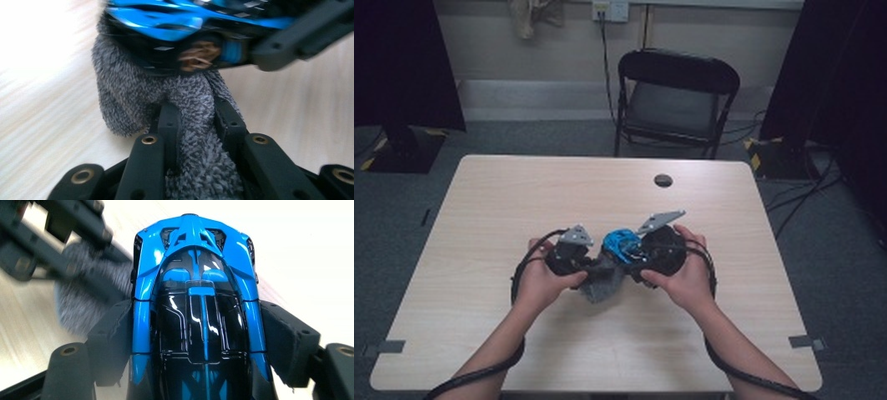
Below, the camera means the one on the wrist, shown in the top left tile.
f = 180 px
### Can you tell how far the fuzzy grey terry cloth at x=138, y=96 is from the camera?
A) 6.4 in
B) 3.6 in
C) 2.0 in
B) 3.6 in

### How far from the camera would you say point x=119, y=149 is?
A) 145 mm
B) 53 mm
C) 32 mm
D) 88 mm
A) 145 mm

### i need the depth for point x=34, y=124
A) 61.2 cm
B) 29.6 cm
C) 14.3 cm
C) 14.3 cm

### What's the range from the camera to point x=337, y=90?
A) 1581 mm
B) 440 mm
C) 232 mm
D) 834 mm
C) 232 mm

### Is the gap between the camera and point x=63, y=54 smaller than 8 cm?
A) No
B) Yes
A) No

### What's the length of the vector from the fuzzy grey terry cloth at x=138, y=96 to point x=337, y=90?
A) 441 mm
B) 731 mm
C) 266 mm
C) 266 mm

